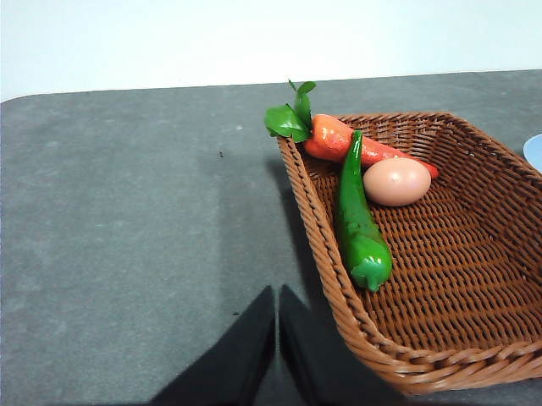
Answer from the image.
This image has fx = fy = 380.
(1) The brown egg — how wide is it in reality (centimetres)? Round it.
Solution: 6 cm.
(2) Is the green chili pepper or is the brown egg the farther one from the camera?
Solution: The brown egg.
